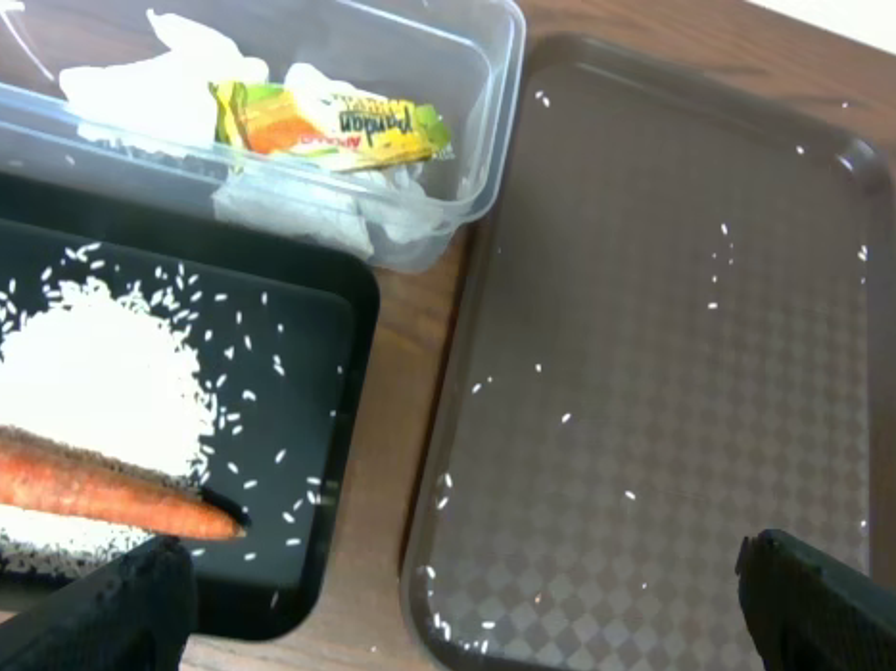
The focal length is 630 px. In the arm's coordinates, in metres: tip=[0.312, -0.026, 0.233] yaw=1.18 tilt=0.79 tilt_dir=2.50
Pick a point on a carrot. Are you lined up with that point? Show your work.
Carrot: pixel (87, 493)
Spot straight below the gripper: (346, 546)
Offset right in the image: about -0.119 m
Offset up in the image: about 0.022 m
Image right, in the arm's axes = (cos(yaw), sin(yaw)) = (cos(1.18), sin(1.18)) = (0.381, 0.925)
Image up, in the arm's axes = (-sin(yaw), cos(yaw)) = (-0.925, 0.381)
Move = offset right * image right + offset up * image up = -0.119 * (0.381, 0.925) + 0.022 * (-0.925, 0.381) = (-0.066, -0.102) m
Target = tip + move = (0.312, -0.026) + (-0.066, -0.102) = (0.246, -0.128) m
Distance to move = sqrt((-0.066)^2 + (-0.102)^2) = 0.121 m
Lined up (within 0.02 m)? 0.121 >= 0.02, so no
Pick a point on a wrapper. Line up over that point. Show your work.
Wrapper: pixel (332, 127)
Spot straight below the gripper: (346, 546)
Offset right in the image: about -0.024 m
Offset up in the image: about 0.212 m
Image right, in the arm's axes = (cos(yaw), sin(yaw)) = (cos(1.18), sin(1.18)) = (0.381, 0.925)
Image up, in the arm's axes = (-sin(yaw), cos(yaw)) = (-0.925, 0.381)
Move = offset right * image right + offset up * image up = -0.024 * (0.381, 0.925) + 0.212 * (-0.925, 0.381) = (-0.205, 0.059) m
Target = tip + move = (0.312, -0.026) + (-0.205, 0.059) = (0.107, 0.033) m
Distance to move = sqrt((-0.205)^2 + 0.059^2) = 0.213 m
Lined up to begin with (within 0.02 m)? 0.213 >= 0.02, so no
